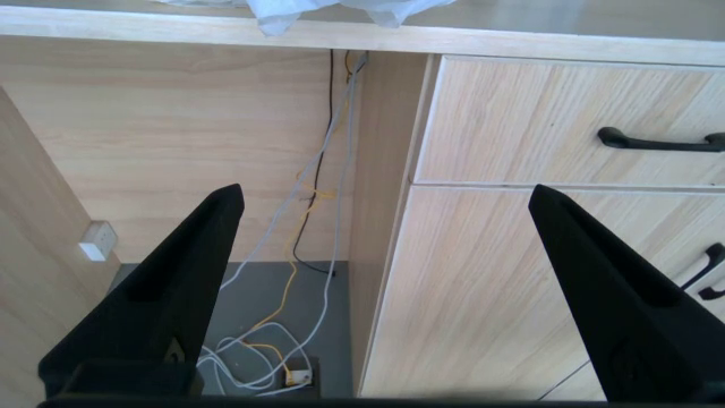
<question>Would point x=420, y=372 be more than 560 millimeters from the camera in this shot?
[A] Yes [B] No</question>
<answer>[A] Yes</answer>
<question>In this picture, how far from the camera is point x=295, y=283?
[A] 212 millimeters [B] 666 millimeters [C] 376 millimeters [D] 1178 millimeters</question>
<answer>[D] 1178 millimeters</answer>
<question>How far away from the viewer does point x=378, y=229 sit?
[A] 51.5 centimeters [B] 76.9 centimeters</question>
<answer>[A] 51.5 centimeters</answer>
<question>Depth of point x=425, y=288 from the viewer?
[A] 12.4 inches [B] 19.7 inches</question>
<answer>[B] 19.7 inches</answer>
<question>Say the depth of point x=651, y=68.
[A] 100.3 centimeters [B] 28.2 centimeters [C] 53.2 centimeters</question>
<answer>[B] 28.2 centimeters</answer>
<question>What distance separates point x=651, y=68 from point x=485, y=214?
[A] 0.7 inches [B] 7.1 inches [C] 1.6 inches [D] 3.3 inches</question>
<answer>[B] 7.1 inches</answer>
